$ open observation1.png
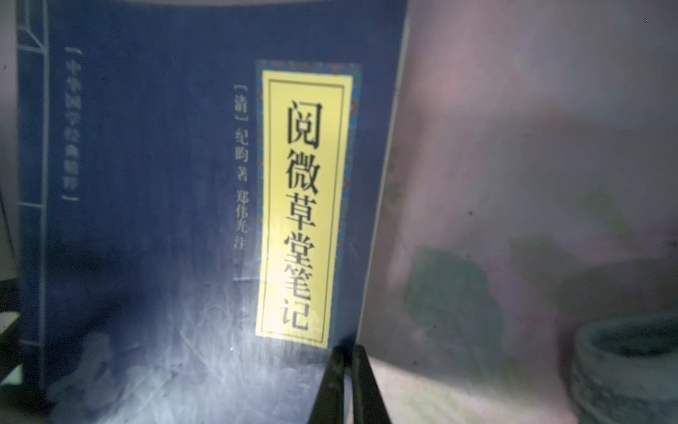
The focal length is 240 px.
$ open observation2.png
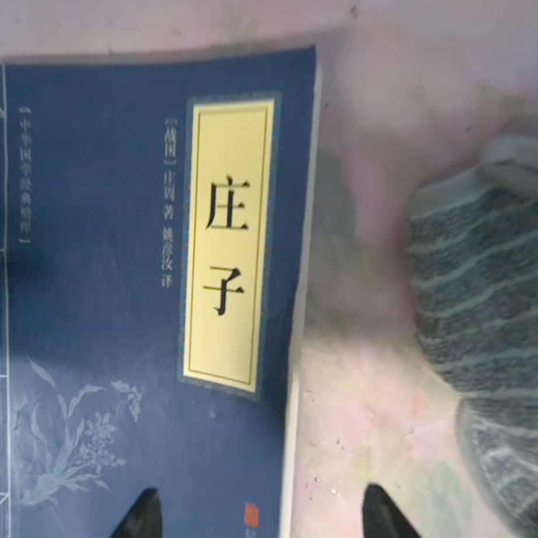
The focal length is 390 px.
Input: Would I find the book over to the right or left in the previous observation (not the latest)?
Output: left
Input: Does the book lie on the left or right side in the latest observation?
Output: left
